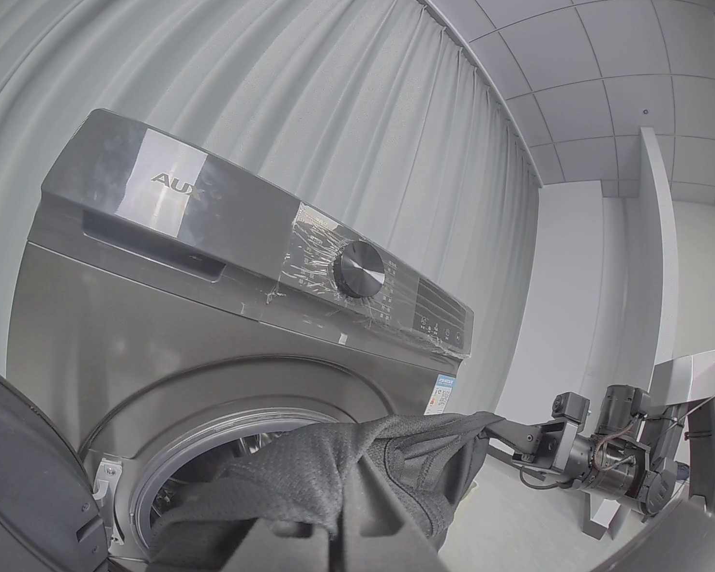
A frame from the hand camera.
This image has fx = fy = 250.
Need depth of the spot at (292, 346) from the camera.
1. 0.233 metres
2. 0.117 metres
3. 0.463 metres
1
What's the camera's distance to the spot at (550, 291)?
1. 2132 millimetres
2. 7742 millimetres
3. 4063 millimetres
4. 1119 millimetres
1
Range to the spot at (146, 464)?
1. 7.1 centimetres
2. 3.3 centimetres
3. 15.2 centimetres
3
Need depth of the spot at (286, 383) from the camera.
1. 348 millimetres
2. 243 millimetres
2
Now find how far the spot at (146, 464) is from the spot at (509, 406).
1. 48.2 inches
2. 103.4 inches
2
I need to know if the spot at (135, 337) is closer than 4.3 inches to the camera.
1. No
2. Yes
1
